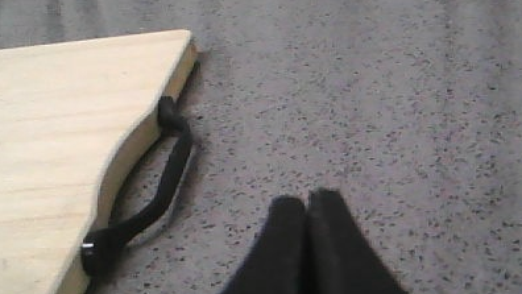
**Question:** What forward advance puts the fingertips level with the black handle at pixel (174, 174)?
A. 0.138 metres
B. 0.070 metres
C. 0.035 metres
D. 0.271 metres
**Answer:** A

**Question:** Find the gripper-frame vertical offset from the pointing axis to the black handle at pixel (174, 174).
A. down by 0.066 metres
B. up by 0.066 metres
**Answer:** A

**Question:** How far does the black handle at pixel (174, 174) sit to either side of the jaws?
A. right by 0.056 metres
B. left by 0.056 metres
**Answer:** B

